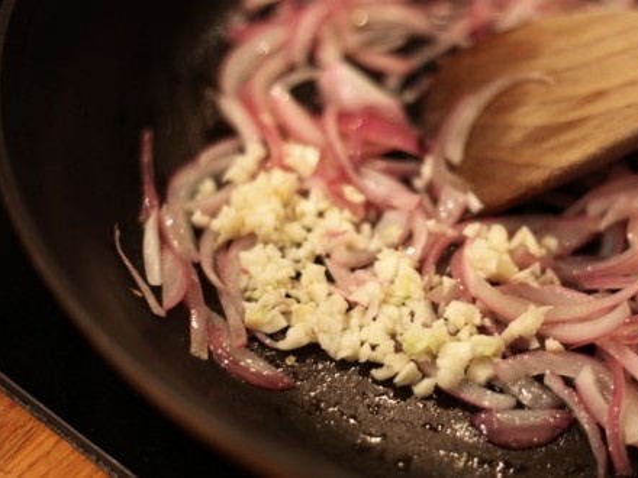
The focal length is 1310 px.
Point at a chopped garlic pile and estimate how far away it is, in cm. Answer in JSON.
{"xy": [376, 299], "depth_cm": 33.6}
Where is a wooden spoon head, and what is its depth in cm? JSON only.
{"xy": [551, 110], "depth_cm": 36.7}
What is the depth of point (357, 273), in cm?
34.6
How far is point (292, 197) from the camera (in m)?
0.357
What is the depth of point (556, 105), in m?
0.368
